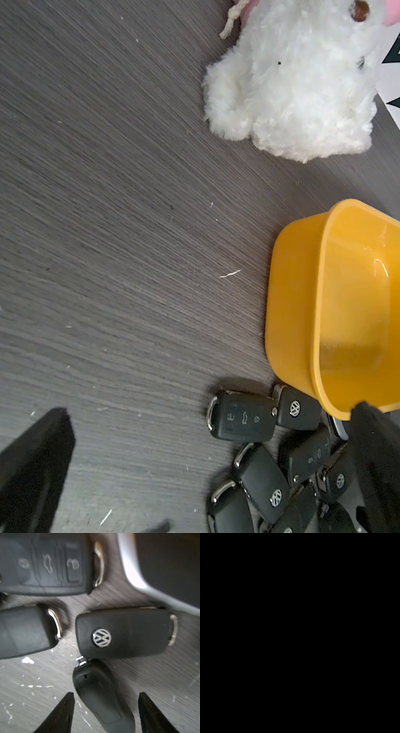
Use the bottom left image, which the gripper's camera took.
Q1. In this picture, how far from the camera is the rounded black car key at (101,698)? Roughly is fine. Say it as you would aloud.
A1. Nine centimetres

